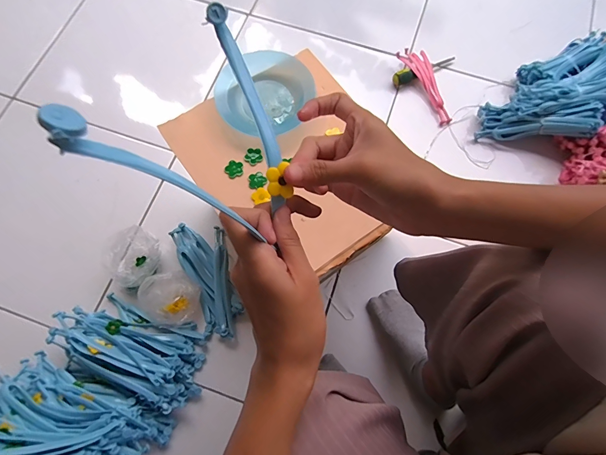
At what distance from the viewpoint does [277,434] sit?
8.63 inches

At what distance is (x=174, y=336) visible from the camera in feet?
1.955

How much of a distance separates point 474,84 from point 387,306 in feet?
1.756

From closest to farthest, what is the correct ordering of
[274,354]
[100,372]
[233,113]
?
1. [274,354]
2. [233,113]
3. [100,372]

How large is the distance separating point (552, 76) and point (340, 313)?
2.108 ft

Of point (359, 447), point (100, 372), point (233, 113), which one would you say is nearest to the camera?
point (359, 447)

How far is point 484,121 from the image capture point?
0.710 meters

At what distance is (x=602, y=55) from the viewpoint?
700mm

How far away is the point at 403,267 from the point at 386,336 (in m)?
0.183

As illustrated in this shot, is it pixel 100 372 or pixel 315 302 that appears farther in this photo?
pixel 100 372

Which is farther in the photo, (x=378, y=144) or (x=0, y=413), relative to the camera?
(x=0, y=413)

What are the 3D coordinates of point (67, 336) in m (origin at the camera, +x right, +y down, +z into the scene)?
(-0.365, 0.169, 0.534)

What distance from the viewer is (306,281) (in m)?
0.228

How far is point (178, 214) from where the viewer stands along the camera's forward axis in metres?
0.682

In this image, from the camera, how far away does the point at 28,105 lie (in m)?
0.752

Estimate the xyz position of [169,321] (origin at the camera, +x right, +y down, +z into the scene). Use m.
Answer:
(-0.232, 0.163, 0.600)

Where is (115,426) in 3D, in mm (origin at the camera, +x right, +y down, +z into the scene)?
(-267, 283, 490)

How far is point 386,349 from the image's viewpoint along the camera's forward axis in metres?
0.591

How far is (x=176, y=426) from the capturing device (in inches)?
22.29

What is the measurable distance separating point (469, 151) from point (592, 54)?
33.1 centimetres

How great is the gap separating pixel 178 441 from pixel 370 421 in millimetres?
436

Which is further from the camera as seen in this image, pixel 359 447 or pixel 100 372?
pixel 100 372

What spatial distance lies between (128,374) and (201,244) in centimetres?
24.1
